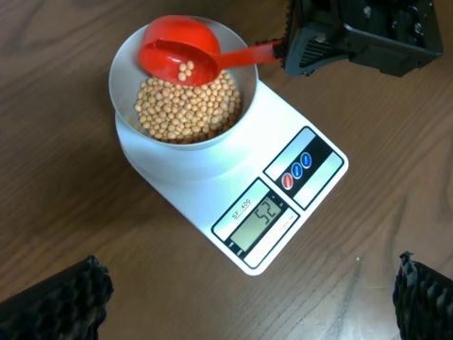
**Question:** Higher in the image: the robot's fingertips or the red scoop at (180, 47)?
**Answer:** The red scoop at (180, 47) is higher in the image.

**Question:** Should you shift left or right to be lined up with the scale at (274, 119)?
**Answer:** I'm going with right.

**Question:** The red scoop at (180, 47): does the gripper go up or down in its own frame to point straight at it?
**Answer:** Go up.

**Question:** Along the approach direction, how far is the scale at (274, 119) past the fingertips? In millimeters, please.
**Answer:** 230 mm in the pointing direction.

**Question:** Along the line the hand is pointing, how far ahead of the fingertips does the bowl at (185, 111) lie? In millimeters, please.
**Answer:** 199 mm in the pointing direction.

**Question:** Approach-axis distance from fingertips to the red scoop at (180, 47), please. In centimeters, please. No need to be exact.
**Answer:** The red scoop at (180, 47): 18 cm.

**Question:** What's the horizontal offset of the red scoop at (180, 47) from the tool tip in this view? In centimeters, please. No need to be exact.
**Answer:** 6 cm to the left, roughly.

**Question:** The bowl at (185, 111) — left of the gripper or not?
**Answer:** Yep

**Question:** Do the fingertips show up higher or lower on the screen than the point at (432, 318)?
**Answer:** The fingertips are higher in the photo.

